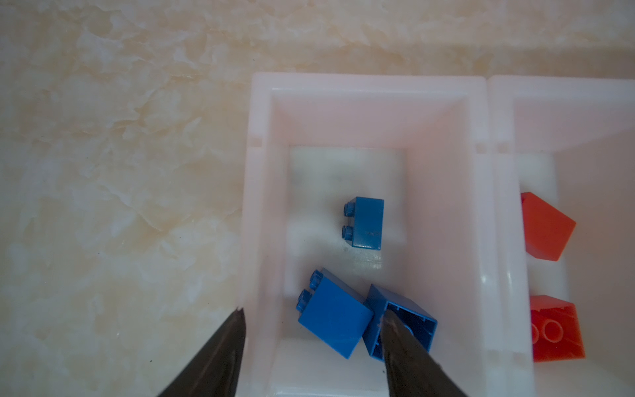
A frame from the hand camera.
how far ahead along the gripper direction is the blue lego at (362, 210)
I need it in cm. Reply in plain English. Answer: The axial distance from the jaws to the blue lego at (362, 210) is 6.8 centimeters.
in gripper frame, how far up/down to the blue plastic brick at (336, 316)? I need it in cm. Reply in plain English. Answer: The gripper's vertical error to the blue plastic brick at (336, 316), expressed in its own frame, is 4.3 centimeters down.
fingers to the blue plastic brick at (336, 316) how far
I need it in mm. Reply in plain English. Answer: Right now, the blue plastic brick at (336, 316) is 57 millimeters from the gripper tips.
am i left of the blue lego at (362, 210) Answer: Yes.
